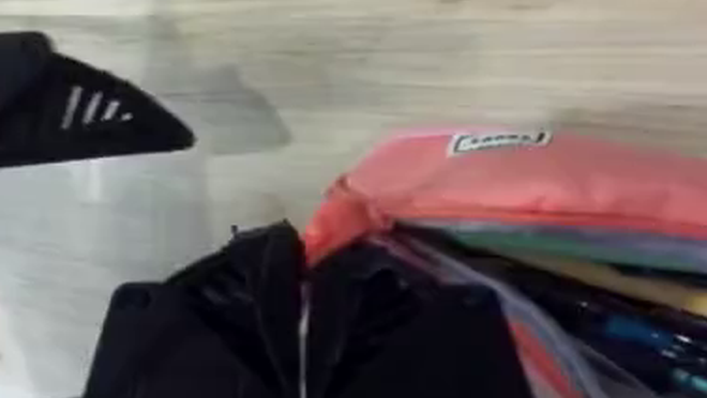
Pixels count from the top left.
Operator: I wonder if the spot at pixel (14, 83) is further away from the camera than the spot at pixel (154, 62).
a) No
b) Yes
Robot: a
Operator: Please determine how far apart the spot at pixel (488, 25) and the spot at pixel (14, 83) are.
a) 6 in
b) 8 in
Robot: b
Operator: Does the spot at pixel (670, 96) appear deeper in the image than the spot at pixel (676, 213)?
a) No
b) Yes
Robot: b
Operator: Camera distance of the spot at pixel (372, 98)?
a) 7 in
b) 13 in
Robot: b
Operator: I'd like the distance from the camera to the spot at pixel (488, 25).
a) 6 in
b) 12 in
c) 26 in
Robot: b
